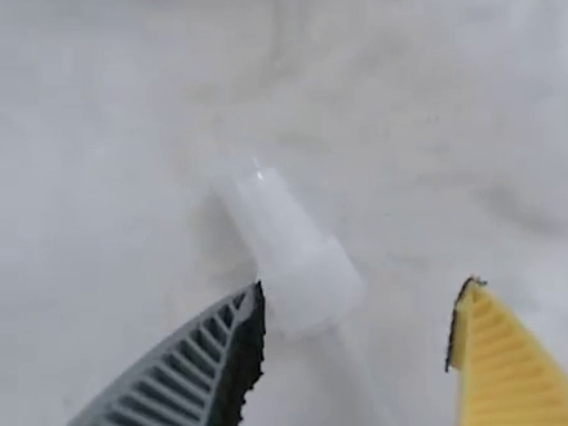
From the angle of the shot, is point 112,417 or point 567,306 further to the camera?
point 567,306

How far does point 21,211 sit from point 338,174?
8.3 centimetres

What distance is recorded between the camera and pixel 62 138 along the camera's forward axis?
6.04 inches

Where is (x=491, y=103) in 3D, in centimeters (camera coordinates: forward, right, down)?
(16.4, 5.9, -3.1)

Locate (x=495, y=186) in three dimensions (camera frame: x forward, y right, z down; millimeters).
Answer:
(163, 60, -8)

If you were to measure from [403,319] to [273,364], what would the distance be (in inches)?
1.49

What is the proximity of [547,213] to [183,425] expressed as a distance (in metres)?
0.122

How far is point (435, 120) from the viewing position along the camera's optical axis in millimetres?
162

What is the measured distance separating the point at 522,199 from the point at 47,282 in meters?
0.131

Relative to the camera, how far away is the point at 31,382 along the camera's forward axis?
15.2 cm

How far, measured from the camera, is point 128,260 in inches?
6.07

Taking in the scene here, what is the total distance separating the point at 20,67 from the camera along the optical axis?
15.3 cm

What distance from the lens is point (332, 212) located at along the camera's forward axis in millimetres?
159

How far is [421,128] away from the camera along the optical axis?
162 mm

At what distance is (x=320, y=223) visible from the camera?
159mm

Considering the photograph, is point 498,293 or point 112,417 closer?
point 112,417

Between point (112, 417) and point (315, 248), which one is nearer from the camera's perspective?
point (112, 417)

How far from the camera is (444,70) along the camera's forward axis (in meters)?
0.163

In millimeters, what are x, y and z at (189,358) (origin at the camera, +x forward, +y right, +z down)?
(106, -17, 26)

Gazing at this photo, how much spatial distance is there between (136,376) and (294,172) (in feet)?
0.249

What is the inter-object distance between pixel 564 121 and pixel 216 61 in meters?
0.101
